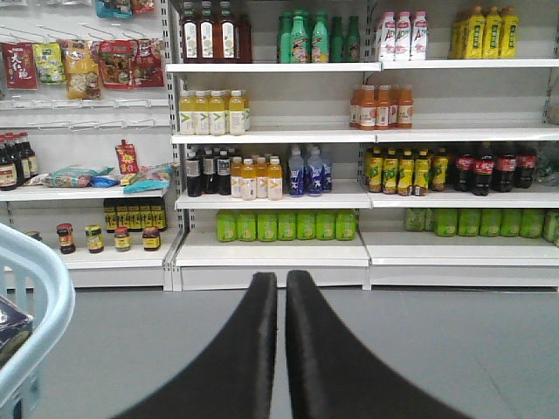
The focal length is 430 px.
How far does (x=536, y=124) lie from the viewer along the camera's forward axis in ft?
6.889

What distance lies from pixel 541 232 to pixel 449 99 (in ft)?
2.612

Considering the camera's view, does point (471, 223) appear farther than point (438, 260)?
Yes

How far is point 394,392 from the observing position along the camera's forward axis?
0.065m

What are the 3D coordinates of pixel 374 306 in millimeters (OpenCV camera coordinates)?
(392, 449, 1739)

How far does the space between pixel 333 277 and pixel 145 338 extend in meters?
0.778

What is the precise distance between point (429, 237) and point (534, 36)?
1057 mm

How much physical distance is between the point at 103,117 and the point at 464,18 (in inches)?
68.22

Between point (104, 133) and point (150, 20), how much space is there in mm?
597

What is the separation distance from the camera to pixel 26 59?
80.77 inches

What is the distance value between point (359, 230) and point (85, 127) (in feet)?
4.741

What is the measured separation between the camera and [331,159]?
2.143m

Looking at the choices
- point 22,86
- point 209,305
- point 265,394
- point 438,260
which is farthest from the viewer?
point 22,86

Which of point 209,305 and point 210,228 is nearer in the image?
point 209,305

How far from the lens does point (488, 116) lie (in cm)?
212.9

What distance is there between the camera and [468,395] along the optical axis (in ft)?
4.559

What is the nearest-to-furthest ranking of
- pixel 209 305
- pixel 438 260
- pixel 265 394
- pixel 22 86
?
1. pixel 265 394
2. pixel 209 305
3. pixel 438 260
4. pixel 22 86

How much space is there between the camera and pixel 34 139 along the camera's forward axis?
7.134ft

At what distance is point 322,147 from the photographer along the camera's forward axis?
83.07 inches

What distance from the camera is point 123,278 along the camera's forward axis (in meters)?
2.000

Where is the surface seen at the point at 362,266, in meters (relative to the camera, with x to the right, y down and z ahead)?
(0.362, 0.300, 1.814)

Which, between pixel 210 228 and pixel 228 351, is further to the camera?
pixel 210 228

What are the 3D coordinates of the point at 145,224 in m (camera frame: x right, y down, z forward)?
(-0.605, 0.136, 1.995)
